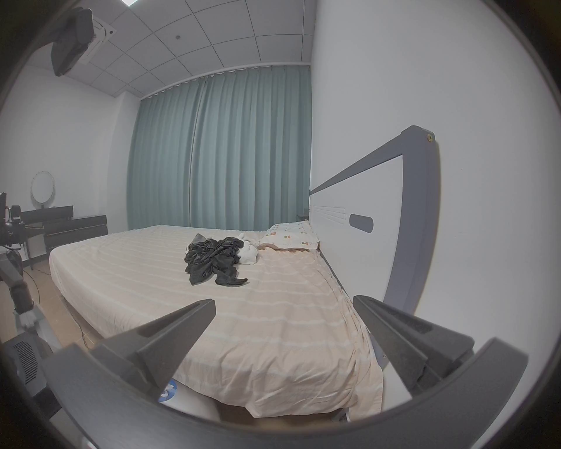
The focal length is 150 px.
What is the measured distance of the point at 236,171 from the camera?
1941 mm

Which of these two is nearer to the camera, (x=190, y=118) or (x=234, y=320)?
(x=234, y=320)

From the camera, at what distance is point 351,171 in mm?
481

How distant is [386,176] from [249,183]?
72.71 inches

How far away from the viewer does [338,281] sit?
54.3 centimetres

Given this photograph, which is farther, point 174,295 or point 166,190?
point 166,190

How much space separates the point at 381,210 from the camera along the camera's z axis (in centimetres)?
29.8

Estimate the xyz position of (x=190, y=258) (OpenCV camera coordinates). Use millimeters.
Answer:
(-463, 173, 708)

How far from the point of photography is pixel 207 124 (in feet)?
6.122

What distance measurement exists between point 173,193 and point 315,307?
8.210 ft

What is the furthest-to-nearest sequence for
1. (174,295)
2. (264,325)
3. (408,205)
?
(174,295), (264,325), (408,205)

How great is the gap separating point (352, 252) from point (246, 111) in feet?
7.496

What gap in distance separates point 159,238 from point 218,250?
33.50 inches

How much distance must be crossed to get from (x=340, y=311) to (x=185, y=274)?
63.5 centimetres

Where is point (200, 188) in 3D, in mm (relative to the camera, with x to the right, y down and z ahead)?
(-1154, -527, 2004)

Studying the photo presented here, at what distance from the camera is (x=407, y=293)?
188 millimetres

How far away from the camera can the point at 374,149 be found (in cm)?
32.5

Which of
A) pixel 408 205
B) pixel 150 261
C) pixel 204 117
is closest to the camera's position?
pixel 408 205

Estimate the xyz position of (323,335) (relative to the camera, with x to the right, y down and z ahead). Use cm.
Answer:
(10.4, 26.8, 30.8)

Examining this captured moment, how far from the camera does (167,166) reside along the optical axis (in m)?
1.987

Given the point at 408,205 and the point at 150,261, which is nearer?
the point at 408,205

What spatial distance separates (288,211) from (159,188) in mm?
2137

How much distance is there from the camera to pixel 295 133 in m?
1.827
